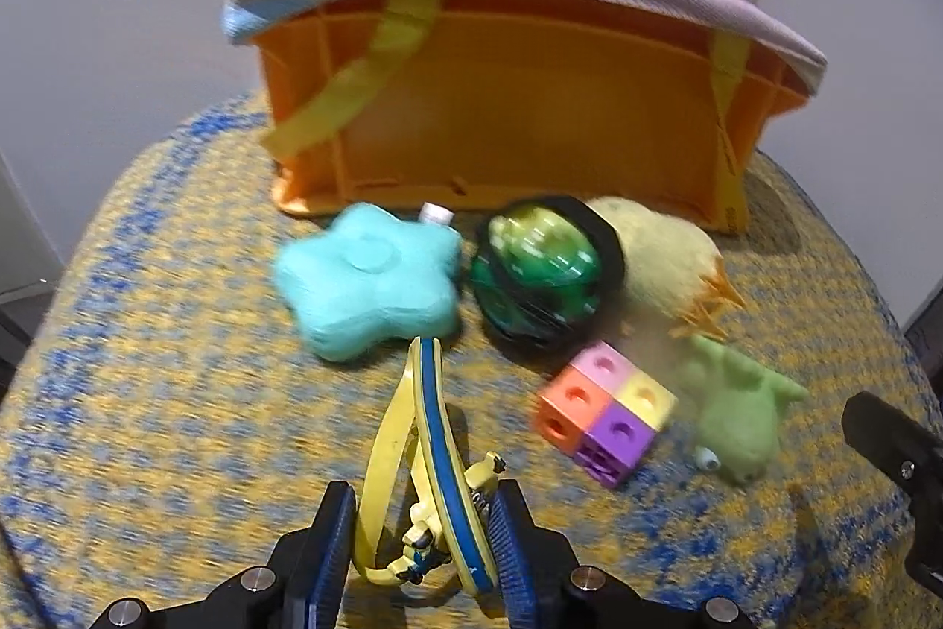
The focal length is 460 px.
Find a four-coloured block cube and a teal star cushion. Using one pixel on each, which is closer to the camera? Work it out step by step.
Four-coloured block cube: at (602, 412), depth ≈ 14.9 cm
Teal star cushion: at (357, 284), depth ≈ 17.2 cm
Depths: 14.9 < 17.2
Closer: four-coloured block cube
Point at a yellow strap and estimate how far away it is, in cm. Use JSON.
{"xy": [416, 1], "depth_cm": 12.9}
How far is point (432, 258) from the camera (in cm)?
18.3
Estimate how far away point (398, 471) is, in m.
0.121
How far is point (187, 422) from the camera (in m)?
0.164
